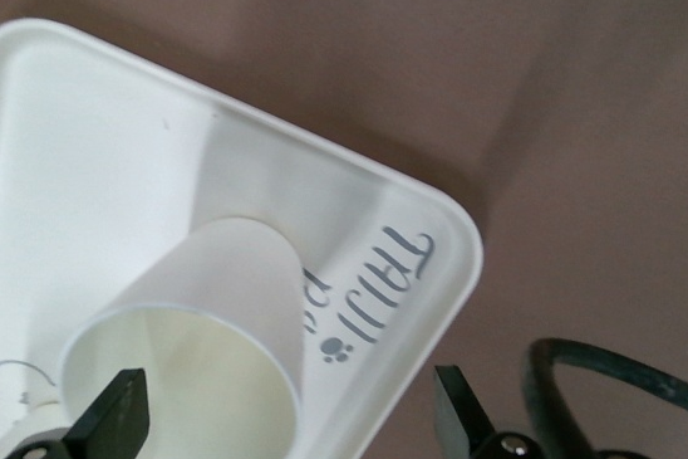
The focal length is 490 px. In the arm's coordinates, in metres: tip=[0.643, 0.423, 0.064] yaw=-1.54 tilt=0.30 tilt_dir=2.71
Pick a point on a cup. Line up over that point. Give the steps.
Cup: at (220, 380)
Spot straight below the gripper: (314, 277)
Offset right in the image ≈ -0.031 m
Offset up in the image ≈ -0.021 m
Image right, in the arm's axes = (cos(yaw), sin(yaw)) = (cos(-1.54), sin(-1.54)) = (0.031, -1.000)
Image up, in the arm's axes = (-sin(yaw), cos(yaw)) = (1.000, 0.031)
Move = offset right * image right + offset up * image up = -0.031 * (0.031, -1.000) + (-0.021) * (1.000, 0.031) = (-0.022, 0.030) m
New position = tip + move = (0.643, 0.423) + (-0.022, 0.030) = (0.621, 0.453) m
Distance to move = sqrt((-0.022)^2 + 0.030^2) = 0.037 m
Lined up already (within 0.02 m)? 0.037 >= 0.02, so no
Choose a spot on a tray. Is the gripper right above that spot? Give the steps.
Tray: at (97, 154)
Spot straight below the gripper: (314, 277)
Offset right in the image ≈ -0.092 m
Offset up in the image ≈ 0.057 m
Image right, in the arm's axes = (cos(yaw), sin(yaw)) = (cos(-1.54), sin(-1.54)) = (0.031, -1.000)
Image up, in the arm's axes = (-sin(yaw), cos(yaw)) = (1.000, 0.031)
Move = offset right * image right + offset up * image up = -0.092 * (0.031, -1.000) + 0.057 * (1.000, 0.031) = (0.054, 0.094) m
New position = tip + move = (0.643, 0.423) + (0.054, 0.094) = (0.697, 0.517) m
Distance to move = sqrt(0.054^2 + 0.094^2) = 0.108 m
Lined up (within 0.02 m)? 0.108 >= 0.02, so no
